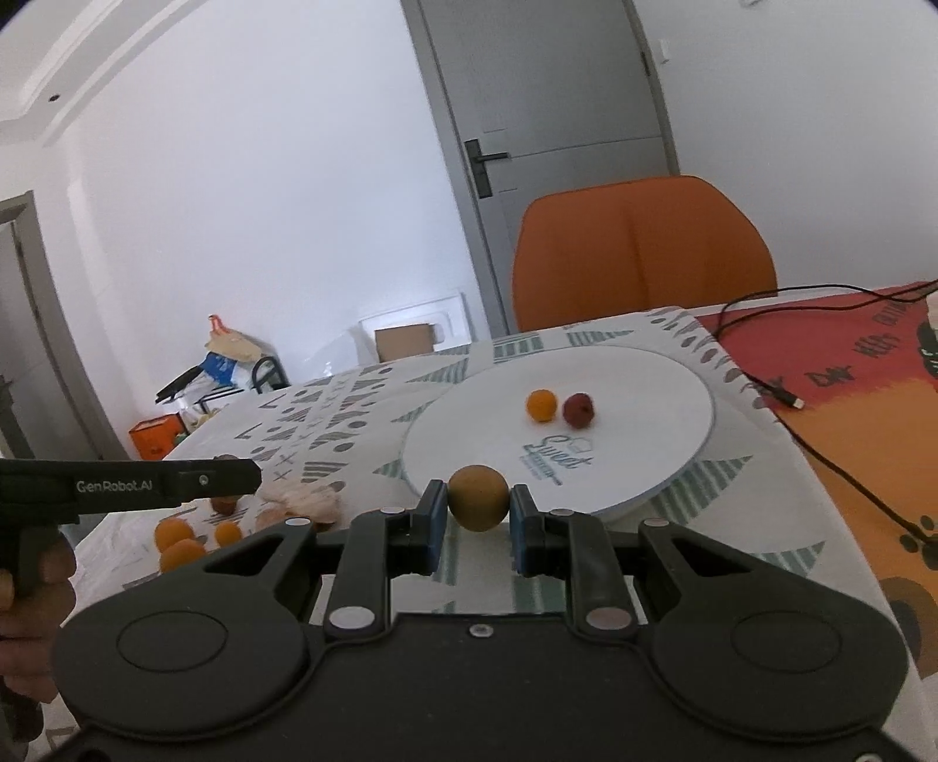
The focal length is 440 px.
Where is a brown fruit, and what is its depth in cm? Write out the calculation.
Position in the image: (476, 487)
Edges: (478, 465), (478, 531)
Size in pixels = 531 − 465 = 66 px
Actual size ≈ 2.1 cm
Depth = focal length × actual size / size in pixels = 440 × 2.1 / 66 = 14.0 cm
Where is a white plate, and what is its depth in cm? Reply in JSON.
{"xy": [652, 424], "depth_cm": 28.1}
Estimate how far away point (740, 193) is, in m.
1.055
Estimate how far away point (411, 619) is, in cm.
5.7
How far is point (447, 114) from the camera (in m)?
1.436
